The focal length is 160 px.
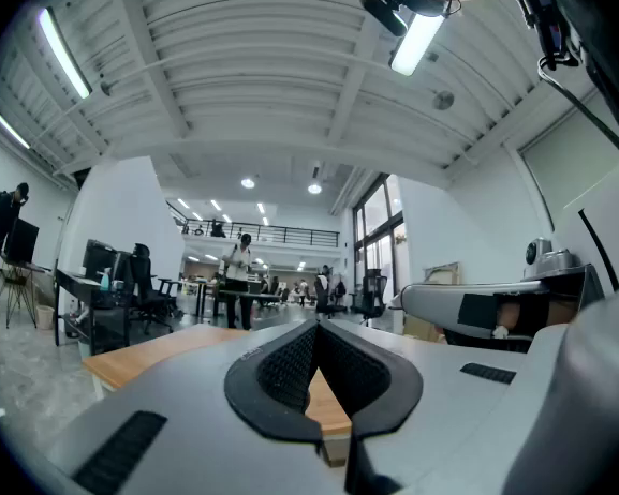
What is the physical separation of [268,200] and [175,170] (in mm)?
4168

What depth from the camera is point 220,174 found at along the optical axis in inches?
226.33

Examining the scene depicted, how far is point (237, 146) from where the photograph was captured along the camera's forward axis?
5.406 ft

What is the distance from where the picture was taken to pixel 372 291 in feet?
8.44

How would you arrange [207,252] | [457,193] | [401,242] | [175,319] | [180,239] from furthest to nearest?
[207,252], [180,239], [401,242], [175,319], [457,193]

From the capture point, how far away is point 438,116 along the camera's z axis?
1.19 metres

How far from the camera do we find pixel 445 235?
211.7cm

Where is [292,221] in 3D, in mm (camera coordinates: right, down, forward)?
(-742, -1133, 6907)

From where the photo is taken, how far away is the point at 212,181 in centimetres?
595.6

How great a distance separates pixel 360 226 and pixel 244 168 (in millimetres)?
4965

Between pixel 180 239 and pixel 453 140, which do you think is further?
pixel 180 239

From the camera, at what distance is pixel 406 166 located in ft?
5.99

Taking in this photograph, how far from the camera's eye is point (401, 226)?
3.69 m

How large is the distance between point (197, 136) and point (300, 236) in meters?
5.51

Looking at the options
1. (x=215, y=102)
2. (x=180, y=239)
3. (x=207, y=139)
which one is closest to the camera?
(x=215, y=102)

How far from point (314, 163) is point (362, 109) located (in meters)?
4.12

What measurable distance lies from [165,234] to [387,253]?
6195 mm

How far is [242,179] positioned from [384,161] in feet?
18.86

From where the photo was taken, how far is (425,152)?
5.682 ft

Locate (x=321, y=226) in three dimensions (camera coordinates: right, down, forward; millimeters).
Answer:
(517, -918, 7040)

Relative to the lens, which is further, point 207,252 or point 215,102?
point 207,252

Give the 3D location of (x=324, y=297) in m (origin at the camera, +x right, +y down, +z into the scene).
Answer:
(0.320, 1.079, 3.413)
